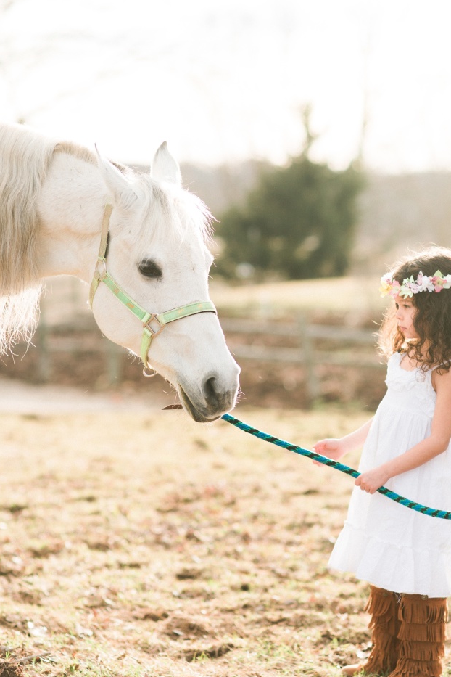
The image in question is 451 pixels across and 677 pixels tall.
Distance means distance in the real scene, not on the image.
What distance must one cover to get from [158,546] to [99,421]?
14.1 ft

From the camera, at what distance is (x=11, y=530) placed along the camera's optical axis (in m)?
4.21

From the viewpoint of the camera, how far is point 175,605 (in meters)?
3.27

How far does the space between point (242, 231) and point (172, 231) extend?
14869 millimetres

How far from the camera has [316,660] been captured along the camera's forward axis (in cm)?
277

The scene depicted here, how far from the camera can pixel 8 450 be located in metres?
6.40

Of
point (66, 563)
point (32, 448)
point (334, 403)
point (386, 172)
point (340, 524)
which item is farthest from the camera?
point (386, 172)

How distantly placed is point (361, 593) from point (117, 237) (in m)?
2.32

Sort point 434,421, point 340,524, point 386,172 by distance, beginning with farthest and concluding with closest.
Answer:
point 386,172 > point 340,524 > point 434,421

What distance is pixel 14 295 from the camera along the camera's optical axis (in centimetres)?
273

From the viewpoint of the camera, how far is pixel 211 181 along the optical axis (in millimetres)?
30062

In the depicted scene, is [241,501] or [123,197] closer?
[123,197]

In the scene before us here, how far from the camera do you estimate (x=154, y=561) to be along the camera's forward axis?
3.84m

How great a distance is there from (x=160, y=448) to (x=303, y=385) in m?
3.89

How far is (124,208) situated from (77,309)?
579 inches

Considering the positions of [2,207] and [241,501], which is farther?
[241,501]

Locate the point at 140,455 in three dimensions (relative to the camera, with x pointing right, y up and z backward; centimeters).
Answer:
(-86, -117, -645)

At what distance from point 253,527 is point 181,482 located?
120 centimetres

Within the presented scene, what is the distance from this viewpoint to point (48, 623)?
2.96 metres

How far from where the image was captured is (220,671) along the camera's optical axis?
8.59ft

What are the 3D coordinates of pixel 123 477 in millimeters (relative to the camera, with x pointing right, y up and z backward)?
(-894, -1215, -5627)

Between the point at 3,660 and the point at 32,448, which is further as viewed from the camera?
the point at 32,448

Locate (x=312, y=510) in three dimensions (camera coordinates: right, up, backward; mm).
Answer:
(646, -1271, -4750)
